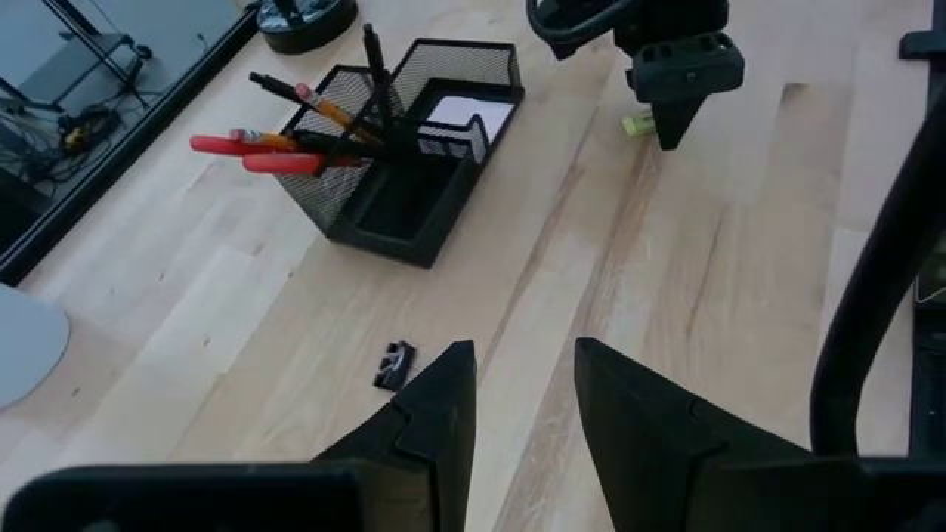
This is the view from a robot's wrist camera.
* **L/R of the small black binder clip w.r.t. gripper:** left
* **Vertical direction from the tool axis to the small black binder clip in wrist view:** down
